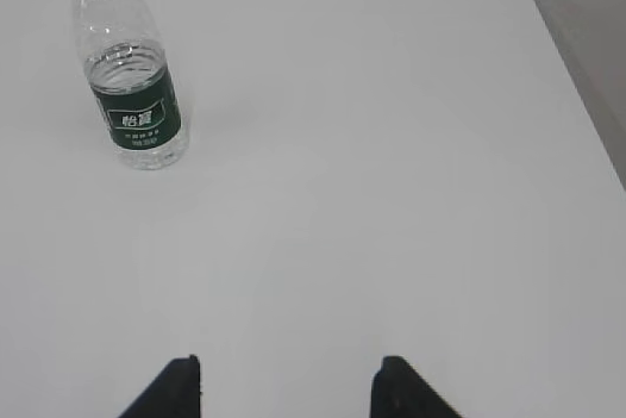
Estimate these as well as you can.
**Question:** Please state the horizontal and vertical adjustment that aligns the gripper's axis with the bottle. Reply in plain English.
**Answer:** About 9.9 centimetres to the left and 0.7 centimetres up.

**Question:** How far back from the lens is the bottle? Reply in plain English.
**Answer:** 41.7 centimetres, roughly.

